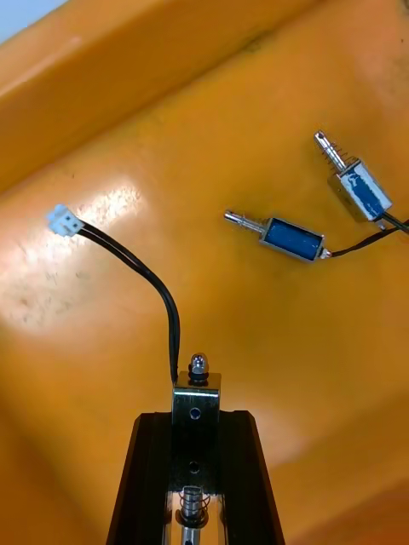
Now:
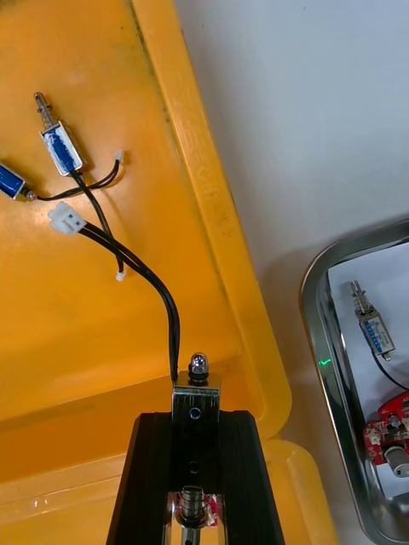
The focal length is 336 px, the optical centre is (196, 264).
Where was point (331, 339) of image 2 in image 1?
out of view
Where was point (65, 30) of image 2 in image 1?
[335, 56]
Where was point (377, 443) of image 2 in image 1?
out of view
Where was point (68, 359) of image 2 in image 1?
[362, 447]
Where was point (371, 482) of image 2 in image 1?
out of view
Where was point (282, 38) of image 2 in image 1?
out of view
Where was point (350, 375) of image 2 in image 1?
out of view
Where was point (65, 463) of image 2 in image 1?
out of view
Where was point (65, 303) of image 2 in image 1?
[355, 377]
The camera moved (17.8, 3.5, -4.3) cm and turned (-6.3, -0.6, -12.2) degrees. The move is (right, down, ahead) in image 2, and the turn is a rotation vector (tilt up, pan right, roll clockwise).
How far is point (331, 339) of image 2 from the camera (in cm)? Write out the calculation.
In image 1: out of view, so can't triangulate
Depth ~ 23.2 cm
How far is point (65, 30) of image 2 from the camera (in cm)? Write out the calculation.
In image 1: (335, 56)
Lens distortion: small
Corrected for the turn = (335, 56) rotated by (6.3, 0.6, 12.2) degrees = (398, 39)
Parallax in x = 398 - 65 = 333 px
Pixels from centre = 398 - 196 = 202 px
Depth = (focal length * move right - pixels from centre * move ahead) / parallax = (336 * 17.8 - 202 * (-4.3)) / 333 = (5980.8 - (-868.6)) / 333 = 6849.4 / 333 = 20.6 cm
